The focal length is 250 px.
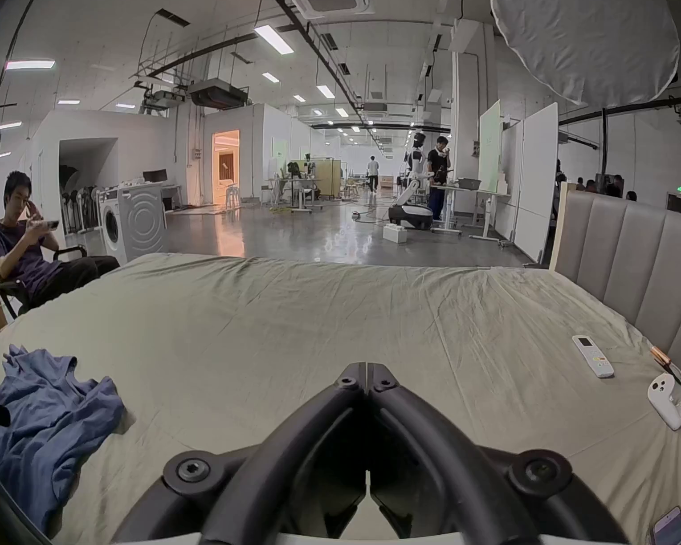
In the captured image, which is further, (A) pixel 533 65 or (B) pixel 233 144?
(B) pixel 233 144

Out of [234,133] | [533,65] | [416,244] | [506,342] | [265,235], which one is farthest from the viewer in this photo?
[234,133]

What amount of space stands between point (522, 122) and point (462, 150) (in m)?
2.457

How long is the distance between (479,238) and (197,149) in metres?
7.787

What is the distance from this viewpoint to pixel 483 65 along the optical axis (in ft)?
12.857

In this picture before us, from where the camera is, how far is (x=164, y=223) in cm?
236.3

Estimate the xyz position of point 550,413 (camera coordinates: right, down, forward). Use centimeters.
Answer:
(32.3, 23.5, 26.7)

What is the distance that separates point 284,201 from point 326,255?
4.355 meters

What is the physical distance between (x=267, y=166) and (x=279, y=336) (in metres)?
7.118

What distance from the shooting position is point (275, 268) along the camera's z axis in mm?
897

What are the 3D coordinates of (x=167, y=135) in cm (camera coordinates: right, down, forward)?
(-533.8, -393.5, 574.1)

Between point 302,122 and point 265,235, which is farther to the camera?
point 302,122

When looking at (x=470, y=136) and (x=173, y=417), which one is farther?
(x=470, y=136)

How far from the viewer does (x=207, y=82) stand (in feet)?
15.552

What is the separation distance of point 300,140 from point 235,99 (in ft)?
7.627

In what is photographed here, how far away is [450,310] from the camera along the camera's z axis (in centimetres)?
60.8

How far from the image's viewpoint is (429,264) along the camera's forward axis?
93.70 inches

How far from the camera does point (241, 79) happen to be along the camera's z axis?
5.565 m

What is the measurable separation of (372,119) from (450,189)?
4.411 m

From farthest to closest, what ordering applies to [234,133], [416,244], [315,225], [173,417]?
[234,133]
[315,225]
[416,244]
[173,417]

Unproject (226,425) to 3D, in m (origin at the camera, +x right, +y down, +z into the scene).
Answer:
(-0.170, 0.221, 0.303)

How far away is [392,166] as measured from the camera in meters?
6.453

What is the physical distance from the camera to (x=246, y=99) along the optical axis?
6018 millimetres
